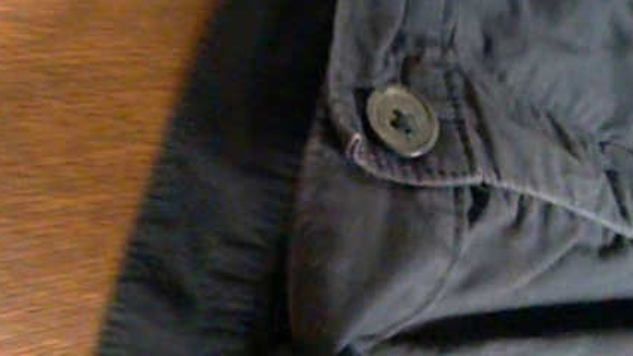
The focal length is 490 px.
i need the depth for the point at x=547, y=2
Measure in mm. 178 mm
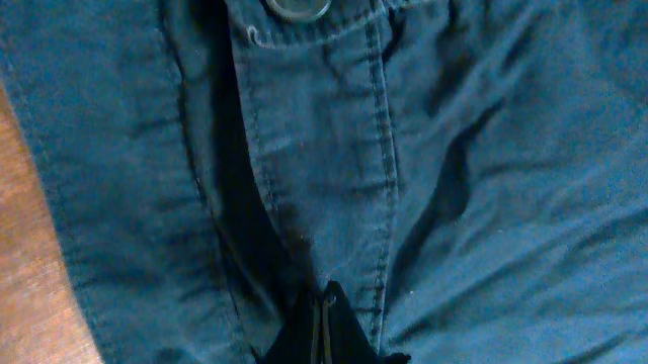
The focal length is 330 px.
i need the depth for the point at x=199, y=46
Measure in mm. 89 mm
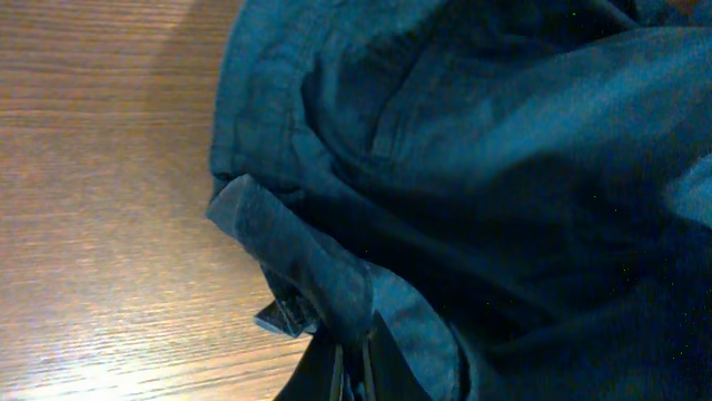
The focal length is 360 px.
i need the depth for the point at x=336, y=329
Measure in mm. 80 mm
